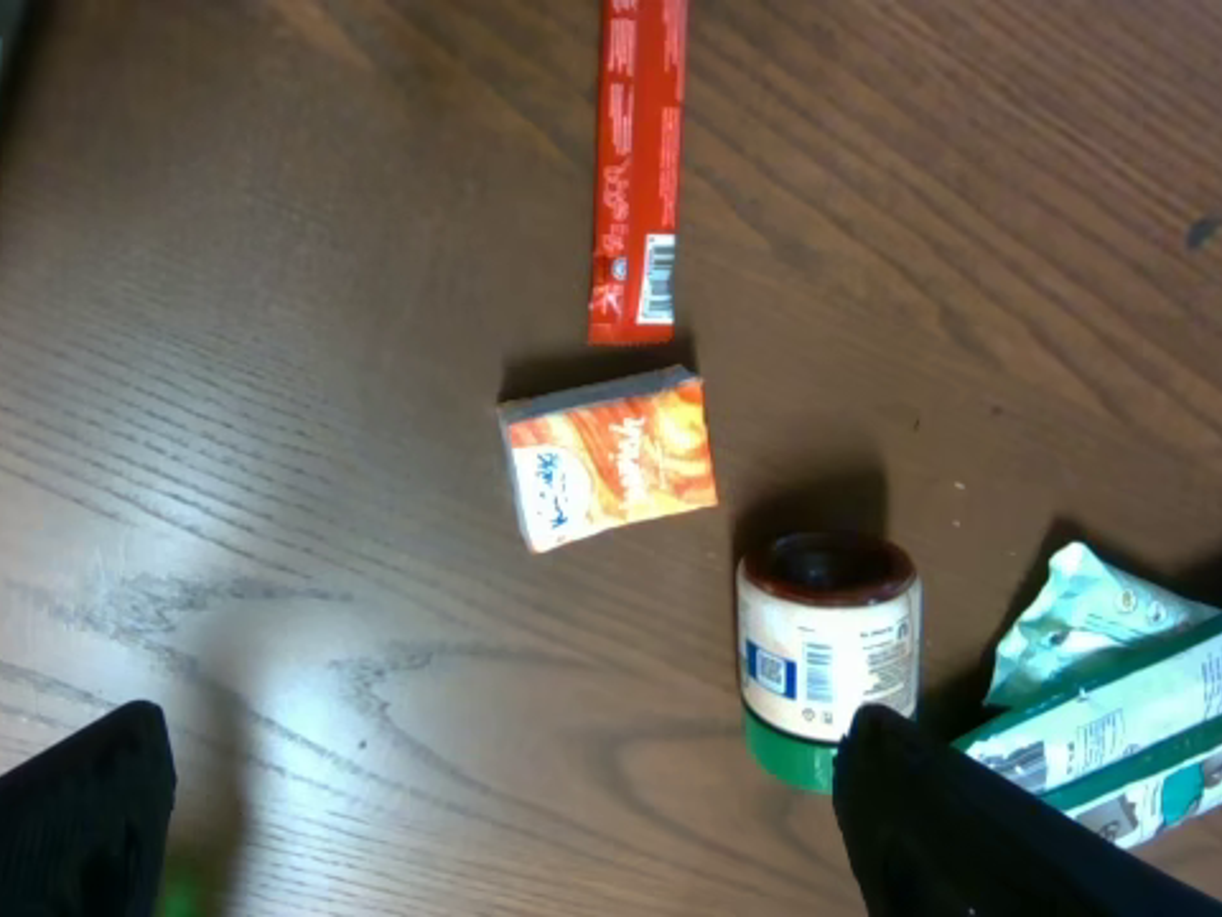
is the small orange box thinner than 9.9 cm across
Yes
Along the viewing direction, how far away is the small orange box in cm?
29.3 cm
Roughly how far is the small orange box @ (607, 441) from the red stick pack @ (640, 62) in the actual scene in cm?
13.0 cm
